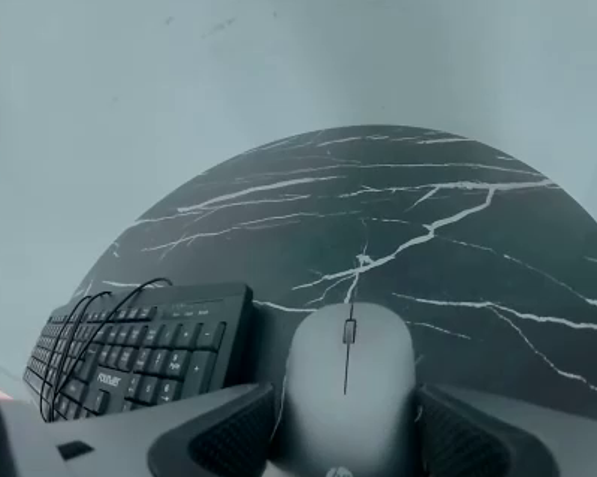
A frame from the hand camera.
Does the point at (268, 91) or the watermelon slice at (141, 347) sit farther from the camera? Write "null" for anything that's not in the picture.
null
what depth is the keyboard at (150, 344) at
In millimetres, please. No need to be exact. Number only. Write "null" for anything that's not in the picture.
143
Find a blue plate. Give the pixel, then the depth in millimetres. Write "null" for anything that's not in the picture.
null
